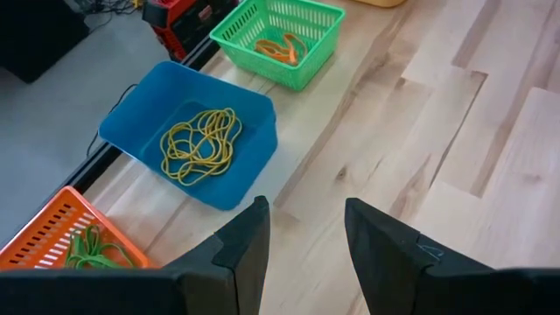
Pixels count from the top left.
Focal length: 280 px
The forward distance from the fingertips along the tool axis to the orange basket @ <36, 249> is 15.6 cm.
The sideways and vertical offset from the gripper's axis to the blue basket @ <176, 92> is 15.8 cm to the left and 1.0 cm up.
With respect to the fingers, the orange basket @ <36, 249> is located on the left.
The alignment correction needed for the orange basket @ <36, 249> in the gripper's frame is 27.8 cm to the left and 14.0 cm down.
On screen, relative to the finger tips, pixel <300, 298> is lower.
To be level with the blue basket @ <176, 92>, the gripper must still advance 30.1 cm.
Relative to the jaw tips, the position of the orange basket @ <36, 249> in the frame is lower.
